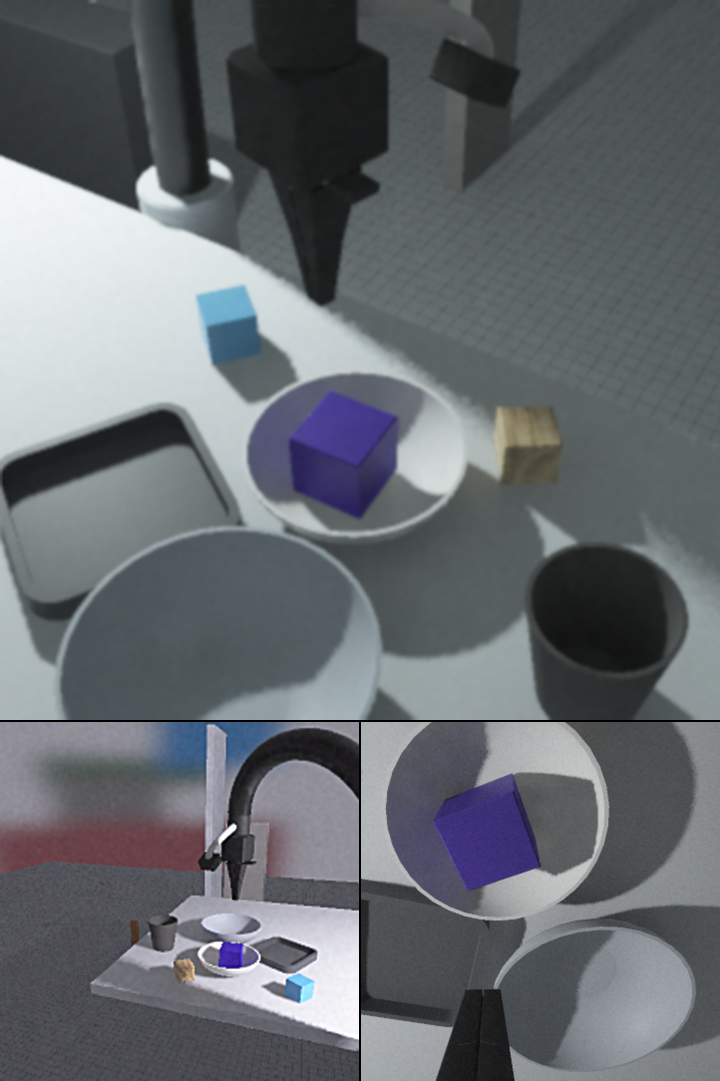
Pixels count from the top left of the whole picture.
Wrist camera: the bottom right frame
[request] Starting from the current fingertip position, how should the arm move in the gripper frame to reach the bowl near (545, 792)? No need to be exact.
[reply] right by 39 millimetres, up by 34 millimetres, forward by 172 millimetres
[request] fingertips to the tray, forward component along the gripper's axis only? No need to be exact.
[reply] approximately 173 millimetres
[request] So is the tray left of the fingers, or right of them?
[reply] left
